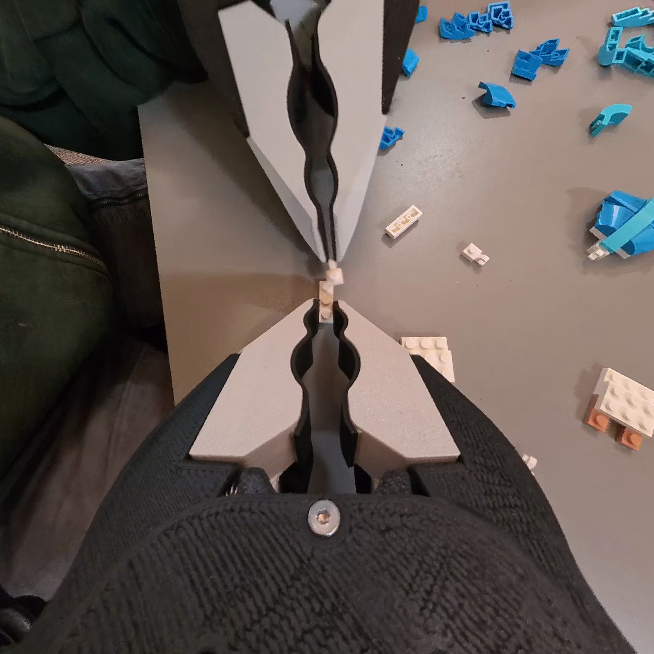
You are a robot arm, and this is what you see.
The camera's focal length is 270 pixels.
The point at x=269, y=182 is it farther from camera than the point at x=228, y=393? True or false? true
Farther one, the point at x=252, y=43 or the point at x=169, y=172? the point at x=169, y=172
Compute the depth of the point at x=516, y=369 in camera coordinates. 14.6 cm
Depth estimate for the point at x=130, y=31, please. 16.4 cm
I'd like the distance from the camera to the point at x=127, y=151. 23.4 cm
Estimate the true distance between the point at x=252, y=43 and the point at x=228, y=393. 13.3 cm
